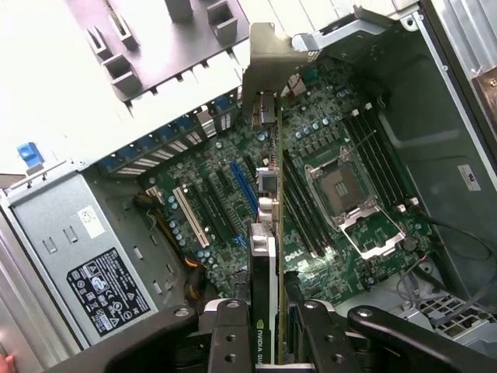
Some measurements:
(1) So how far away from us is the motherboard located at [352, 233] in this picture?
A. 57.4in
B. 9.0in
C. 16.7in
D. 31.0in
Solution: C
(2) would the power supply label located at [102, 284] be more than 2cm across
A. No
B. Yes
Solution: B
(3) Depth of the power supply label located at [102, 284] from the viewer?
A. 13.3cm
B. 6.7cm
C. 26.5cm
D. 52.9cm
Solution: C
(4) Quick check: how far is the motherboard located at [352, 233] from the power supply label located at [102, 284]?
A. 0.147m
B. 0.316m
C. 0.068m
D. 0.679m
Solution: B
